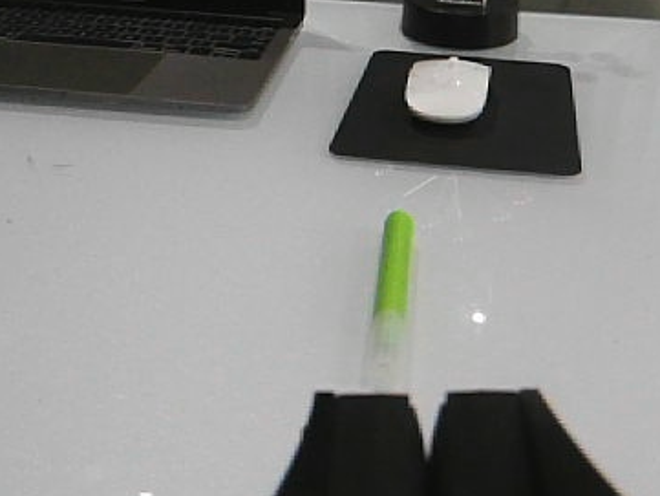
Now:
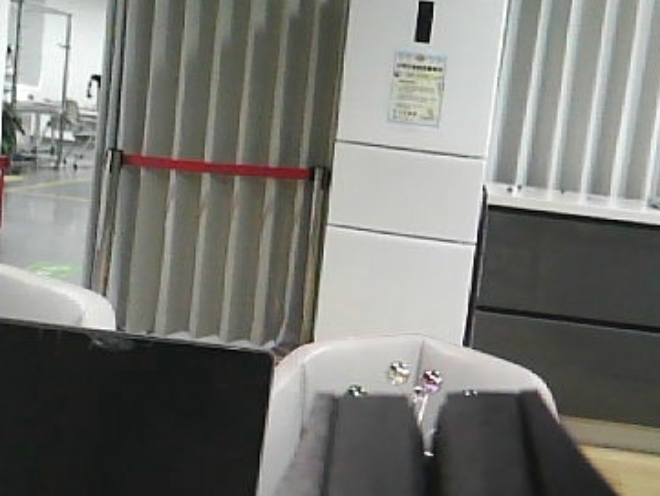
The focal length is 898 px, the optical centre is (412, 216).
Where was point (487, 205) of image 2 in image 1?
out of view
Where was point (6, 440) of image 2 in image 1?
out of view
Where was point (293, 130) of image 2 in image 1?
out of view
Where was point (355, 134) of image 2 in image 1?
out of view
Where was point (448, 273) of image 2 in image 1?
out of view
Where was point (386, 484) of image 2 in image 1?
on the gripper
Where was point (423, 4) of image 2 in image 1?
out of view
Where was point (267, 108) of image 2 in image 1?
out of view
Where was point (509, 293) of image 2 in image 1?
out of view
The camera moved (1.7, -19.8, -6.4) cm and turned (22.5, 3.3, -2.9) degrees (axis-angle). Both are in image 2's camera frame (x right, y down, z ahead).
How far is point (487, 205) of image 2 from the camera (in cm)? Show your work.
Same point in image 1: out of view, so can't triangulate
Depth by eye ≈ 349.3 cm
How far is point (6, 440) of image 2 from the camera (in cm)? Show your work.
Same point in image 1: out of view, so can't triangulate
Depth by eye ≈ 87.4 cm
